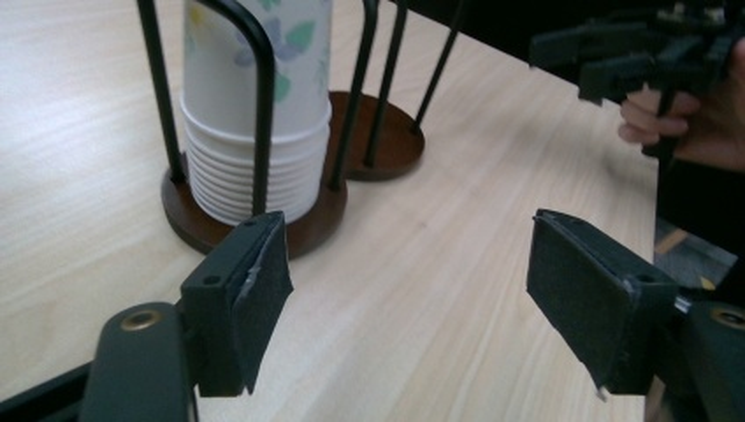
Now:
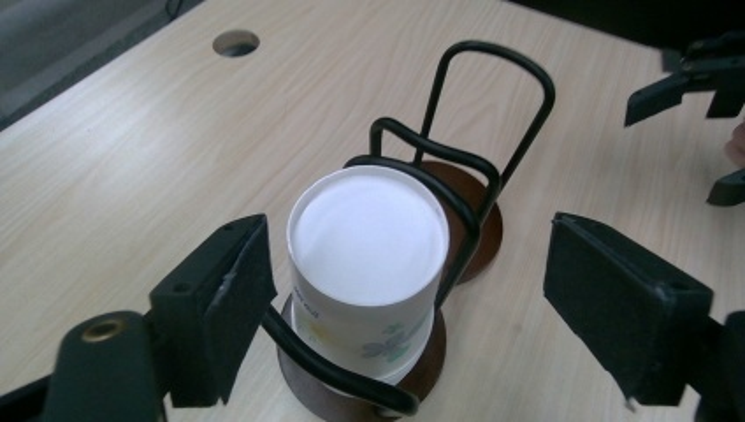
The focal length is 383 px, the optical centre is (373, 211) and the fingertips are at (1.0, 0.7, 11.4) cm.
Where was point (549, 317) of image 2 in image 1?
[456, 223]
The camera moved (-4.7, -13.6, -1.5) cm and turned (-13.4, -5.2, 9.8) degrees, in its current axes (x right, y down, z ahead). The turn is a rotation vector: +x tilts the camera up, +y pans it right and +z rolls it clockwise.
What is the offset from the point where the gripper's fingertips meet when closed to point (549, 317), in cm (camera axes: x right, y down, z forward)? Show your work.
In image 1: (456, 223)
Lens distortion: small
With the camera's turn undone = (456, 223) rotated by (13.4, 5.2, -9.8) degrees = (489, 114)
Parallax in y = 114 − 317 = -203 px
Pixels from centre = 114 − 211 = -97 px
Depth = (focal length × move down − pixels from centre × move ahead) ÷ parallax = (383 × (-13.6) − (-97) × (-1.5)) ÷ (-203) = (-5208.8 − 145.5) ÷ (-203) = -5354.3 ÷ (-203) = 26.4 cm
Right of the camera = (x − centre x) × depth ÷ focal length = (549 − 373) × 26.4 ÷ 383 = 12.1 cm
Down from the camera = (y − centre y) × depth ÷ focal length = (317 − 211) × 26.4 ÷ 383 = 7.3 cm
From the fingertips = (right, down, depth) − fingertips = (12.1, 7.3, 26.4) − (1.0, 0.7, 11.4) = (11.1, 6.6, 15.0) cm
Between the fingers? no
